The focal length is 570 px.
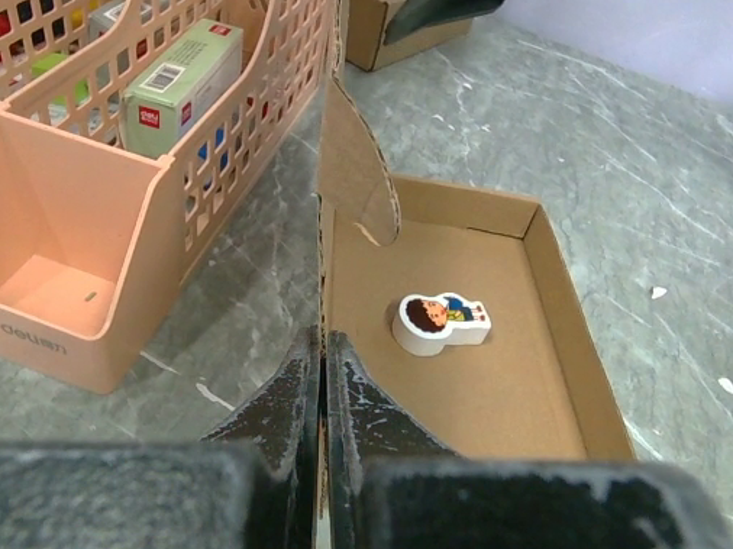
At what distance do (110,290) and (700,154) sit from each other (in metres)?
0.522

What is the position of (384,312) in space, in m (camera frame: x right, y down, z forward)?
(0.010, 0.021, 0.320)

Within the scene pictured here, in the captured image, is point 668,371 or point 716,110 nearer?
point 668,371

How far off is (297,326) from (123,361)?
0.294ft

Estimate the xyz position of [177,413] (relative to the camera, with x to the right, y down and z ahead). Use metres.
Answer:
(-0.086, 0.063, 0.252)

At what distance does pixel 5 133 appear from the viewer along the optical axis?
0.778ft

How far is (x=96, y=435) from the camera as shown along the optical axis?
0.237 m

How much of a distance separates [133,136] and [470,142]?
263 millimetres

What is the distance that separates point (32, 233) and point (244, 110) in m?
0.128

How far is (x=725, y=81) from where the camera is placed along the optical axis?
0.666 metres

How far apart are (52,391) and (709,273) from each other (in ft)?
1.381

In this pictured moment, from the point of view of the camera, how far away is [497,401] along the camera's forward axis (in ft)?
0.969

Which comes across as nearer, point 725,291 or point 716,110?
point 725,291

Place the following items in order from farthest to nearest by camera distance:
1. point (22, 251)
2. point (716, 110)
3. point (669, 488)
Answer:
1. point (716, 110)
2. point (22, 251)
3. point (669, 488)

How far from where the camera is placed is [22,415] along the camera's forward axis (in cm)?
23.5

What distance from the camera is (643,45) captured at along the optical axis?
67.8 cm

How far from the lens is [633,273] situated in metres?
0.395

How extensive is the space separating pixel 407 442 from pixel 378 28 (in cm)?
47.5

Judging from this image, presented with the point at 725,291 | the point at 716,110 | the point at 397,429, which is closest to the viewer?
the point at 397,429

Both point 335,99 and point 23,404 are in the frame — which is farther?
point 23,404

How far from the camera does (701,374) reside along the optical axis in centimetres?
34.1

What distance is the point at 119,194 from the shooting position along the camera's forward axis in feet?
0.805

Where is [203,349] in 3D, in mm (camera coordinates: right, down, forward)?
(-81, 38, 278)
